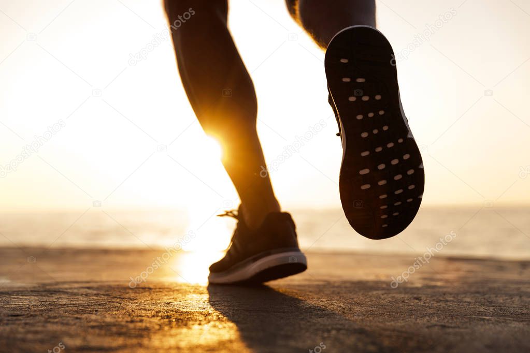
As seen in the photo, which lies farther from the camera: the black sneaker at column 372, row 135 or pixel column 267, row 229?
pixel column 267, row 229
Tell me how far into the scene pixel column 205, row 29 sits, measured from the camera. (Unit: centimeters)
approximately 113.9 centimeters
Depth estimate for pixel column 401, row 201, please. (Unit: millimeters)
approximately 987 millimeters
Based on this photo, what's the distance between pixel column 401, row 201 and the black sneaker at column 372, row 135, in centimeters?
approximately 9.9 centimeters
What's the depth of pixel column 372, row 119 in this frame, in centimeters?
approximately 96.7 centimeters
